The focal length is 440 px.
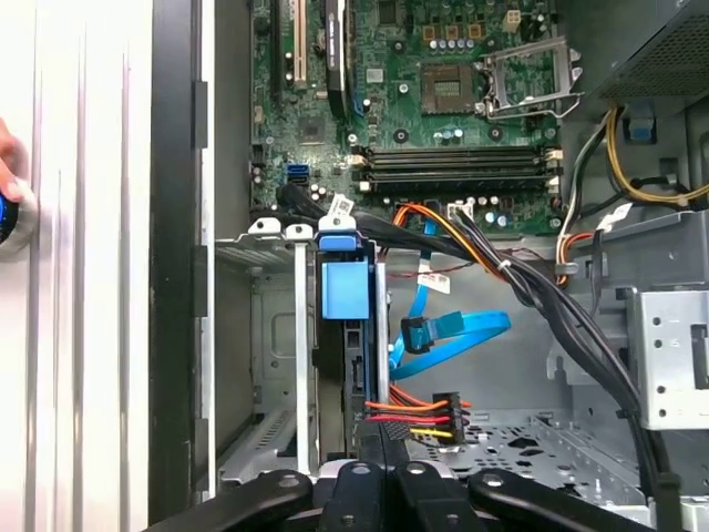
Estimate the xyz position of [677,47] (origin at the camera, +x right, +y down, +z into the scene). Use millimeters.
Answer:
(191, -131, 255)

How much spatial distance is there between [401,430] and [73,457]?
339 mm

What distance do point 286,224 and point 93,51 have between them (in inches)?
10.27

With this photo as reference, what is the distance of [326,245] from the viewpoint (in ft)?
0.66

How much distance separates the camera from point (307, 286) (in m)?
0.21

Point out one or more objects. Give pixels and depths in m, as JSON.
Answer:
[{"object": "blue-railed silver disk", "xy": [341, 293], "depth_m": 0.203}, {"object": "grey metal drive cage", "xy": [271, 367], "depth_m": 0.355}]

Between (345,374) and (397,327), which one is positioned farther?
(397,327)

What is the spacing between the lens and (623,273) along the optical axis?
0.27 meters

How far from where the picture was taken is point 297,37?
1.125 feet

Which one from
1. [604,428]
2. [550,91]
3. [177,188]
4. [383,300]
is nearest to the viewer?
[177,188]

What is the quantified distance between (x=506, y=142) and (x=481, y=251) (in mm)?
112

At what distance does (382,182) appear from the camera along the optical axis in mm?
327

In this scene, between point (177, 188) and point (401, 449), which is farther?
point (177, 188)

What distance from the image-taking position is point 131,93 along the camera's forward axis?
38.1 centimetres

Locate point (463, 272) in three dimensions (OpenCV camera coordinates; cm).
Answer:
(9.1, 0.1, 35.9)

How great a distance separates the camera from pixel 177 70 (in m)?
0.20

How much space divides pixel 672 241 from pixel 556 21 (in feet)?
0.75

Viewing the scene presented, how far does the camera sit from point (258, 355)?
35.6 cm
